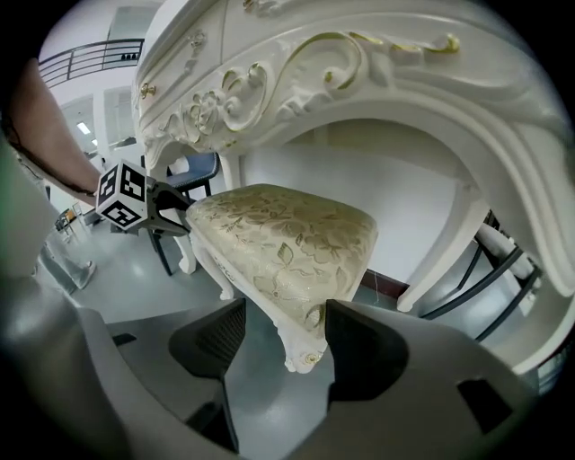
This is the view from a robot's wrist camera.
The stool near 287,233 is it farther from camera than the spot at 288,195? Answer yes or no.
No

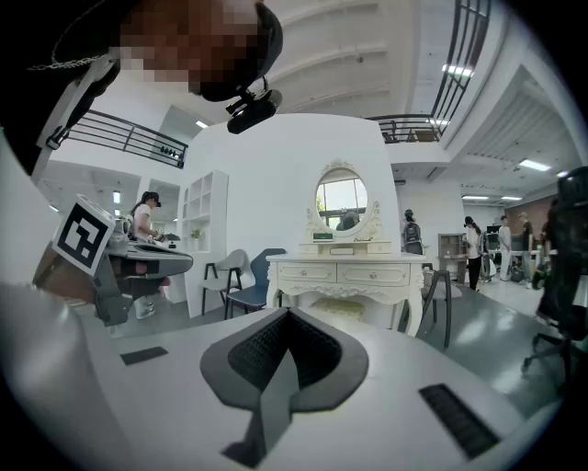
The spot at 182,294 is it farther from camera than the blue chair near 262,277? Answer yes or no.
Yes

